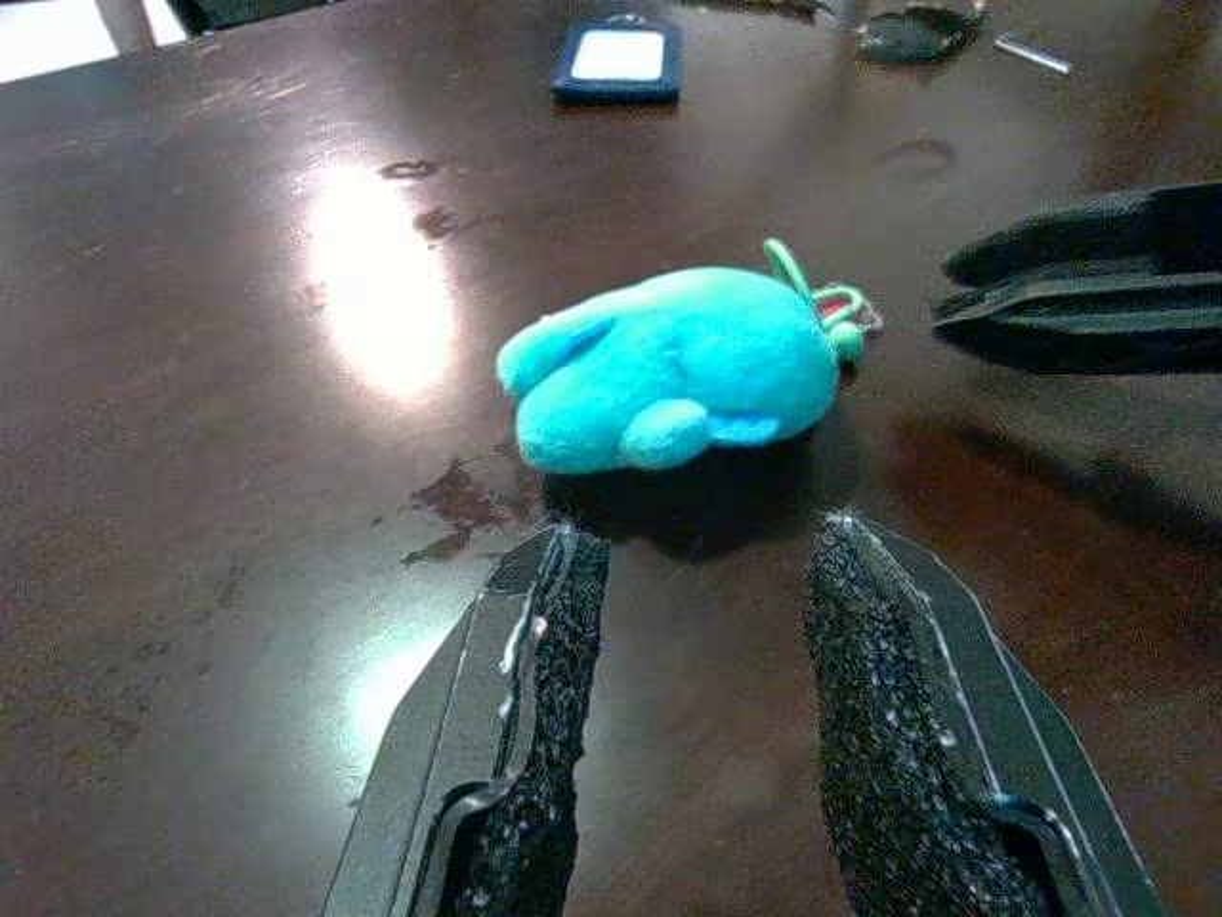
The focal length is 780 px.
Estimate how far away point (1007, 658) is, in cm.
7.6
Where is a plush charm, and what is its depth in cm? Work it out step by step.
Pixel: (676, 363)
Opposite edges: (665, 276), (718, 445)
Size in pixels = sqrt((718 - 665)**2 + (445 - 276)**2) = 177 px
Real size ~ 5.1 cm
Depth = focal length * real size / size in pixels = 780 * 5.1 / 177 = 22.5 cm
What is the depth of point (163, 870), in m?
0.16
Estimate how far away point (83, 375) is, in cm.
27.0
